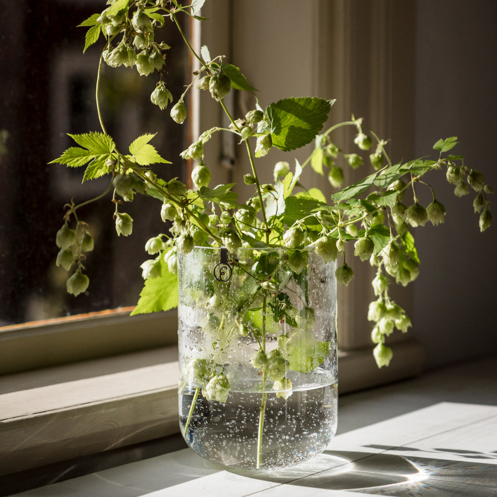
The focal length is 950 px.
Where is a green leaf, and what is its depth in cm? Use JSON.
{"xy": [296, 120], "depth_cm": 92.1}
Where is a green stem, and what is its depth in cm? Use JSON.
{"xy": [97, 96], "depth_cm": 86.0}
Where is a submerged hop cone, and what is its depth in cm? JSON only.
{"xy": [217, 388], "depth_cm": 91.0}
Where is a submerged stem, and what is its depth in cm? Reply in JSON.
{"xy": [191, 410], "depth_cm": 97.8}
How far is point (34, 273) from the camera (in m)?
1.216
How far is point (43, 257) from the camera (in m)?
1.225
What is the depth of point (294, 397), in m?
0.956
